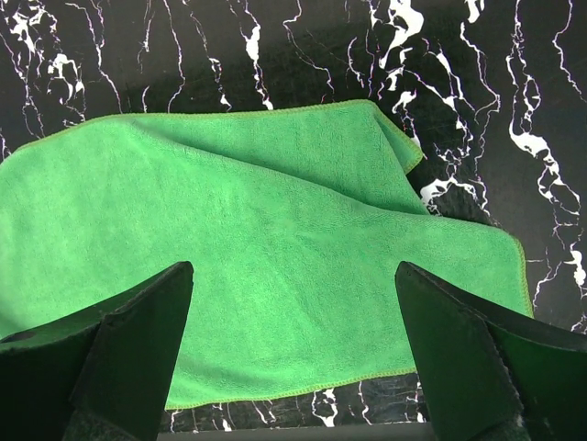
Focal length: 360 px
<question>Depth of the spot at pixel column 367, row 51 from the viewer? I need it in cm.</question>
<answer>29.2 cm.</answer>
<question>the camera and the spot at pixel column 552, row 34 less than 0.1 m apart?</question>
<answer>No.</answer>
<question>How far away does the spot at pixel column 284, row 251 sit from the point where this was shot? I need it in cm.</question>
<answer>32.6 cm.</answer>
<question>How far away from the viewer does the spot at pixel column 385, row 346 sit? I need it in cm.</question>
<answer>32.1 cm.</answer>
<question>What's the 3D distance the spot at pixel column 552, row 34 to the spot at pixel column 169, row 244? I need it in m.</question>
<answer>0.363 m.</answer>
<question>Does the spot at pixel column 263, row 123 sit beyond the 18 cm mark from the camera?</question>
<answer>Yes.</answer>
